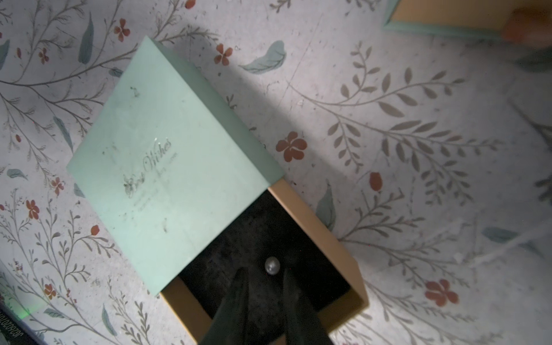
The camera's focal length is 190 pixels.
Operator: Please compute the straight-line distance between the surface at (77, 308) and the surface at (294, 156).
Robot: Looks like 24.4 cm.
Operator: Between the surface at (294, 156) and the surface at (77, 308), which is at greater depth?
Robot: the surface at (77, 308)
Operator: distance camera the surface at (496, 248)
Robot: 9.3 cm.
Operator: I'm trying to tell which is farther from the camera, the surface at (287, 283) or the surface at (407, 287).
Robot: The surface at (407, 287), it's more distant.
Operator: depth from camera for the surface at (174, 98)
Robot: The depth is 9.3 cm.
